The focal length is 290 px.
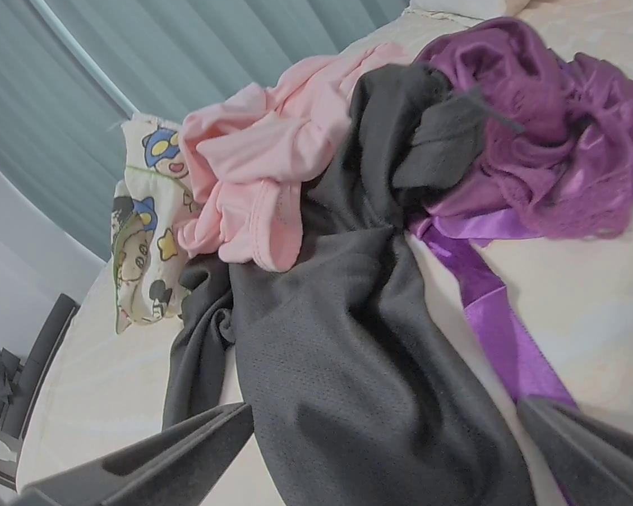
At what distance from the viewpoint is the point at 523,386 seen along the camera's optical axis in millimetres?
76

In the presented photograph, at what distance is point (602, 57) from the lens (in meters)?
0.132

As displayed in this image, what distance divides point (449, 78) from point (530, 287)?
108mm

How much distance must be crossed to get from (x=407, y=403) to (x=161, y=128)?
244 millimetres

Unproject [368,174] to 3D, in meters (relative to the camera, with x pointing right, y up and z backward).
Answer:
(0.024, 0.038, -0.137)

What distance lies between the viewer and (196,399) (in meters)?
0.169

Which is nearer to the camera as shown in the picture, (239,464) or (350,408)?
(350,408)

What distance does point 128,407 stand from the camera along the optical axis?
0.854 ft

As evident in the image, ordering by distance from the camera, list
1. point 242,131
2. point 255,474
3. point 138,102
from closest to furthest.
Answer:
point 255,474 → point 242,131 → point 138,102

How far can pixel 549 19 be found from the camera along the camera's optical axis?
222 mm

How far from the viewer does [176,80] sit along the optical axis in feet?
4.434

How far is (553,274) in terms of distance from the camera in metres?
0.090

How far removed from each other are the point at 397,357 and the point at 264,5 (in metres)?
1.509

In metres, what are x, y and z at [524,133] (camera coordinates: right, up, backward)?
(0.086, 0.053, -0.098)

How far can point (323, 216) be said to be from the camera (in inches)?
6.54

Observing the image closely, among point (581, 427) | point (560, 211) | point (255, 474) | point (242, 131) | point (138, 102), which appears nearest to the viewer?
point (581, 427)

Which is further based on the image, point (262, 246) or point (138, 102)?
point (138, 102)

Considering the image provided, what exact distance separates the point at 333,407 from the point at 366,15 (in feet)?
4.813

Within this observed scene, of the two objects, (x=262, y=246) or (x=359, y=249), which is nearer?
(x=359, y=249)

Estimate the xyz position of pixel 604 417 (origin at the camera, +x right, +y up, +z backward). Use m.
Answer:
(0.084, -0.051, -0.052)

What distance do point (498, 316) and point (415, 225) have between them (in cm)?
6.9

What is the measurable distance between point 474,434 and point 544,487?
0.029m

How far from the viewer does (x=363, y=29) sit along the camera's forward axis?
1103 mm
